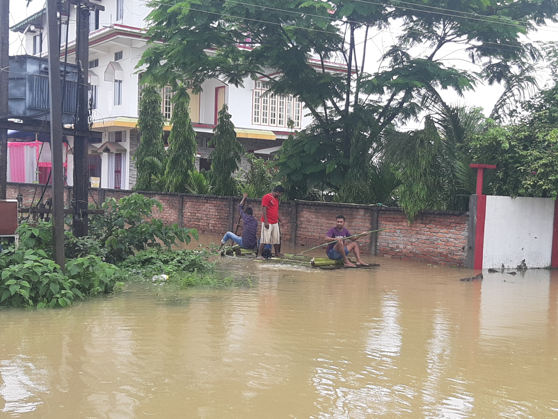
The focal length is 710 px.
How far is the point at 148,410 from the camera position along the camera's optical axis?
5.27m

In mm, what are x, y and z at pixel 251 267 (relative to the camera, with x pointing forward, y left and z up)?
(14659, 555, -1188)

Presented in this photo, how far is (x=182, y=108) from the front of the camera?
2691 cm

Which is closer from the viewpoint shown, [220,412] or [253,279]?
[220,412]

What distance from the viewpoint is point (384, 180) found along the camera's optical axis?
18124 millimetres

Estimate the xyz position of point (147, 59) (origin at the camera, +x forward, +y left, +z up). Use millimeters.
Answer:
(18813, 3372, 3872)

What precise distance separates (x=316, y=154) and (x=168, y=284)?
27.5 ft

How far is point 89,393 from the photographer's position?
224 inches

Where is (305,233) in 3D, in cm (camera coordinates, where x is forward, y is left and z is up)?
(2012, -75, -68)

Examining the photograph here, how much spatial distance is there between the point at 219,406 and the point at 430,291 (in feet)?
23.4

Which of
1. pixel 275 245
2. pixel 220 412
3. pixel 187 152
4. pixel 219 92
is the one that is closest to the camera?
pixel 220 412

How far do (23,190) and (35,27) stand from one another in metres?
7.20

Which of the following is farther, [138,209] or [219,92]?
[219,92]

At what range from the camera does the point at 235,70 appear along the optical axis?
1936cm

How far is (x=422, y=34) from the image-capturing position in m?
18.2

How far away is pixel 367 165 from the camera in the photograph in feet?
61.2

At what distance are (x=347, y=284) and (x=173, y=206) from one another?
1453 centimetres

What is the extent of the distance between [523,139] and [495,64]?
13.8 ft

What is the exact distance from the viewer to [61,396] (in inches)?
221

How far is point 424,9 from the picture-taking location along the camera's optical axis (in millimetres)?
17122

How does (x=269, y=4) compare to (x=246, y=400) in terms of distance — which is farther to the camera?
(x=269, y=4)

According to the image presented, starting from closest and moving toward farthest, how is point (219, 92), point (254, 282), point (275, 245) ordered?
point (254, 282) → point (275, 245) → point (219, 92)

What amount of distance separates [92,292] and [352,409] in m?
6.04
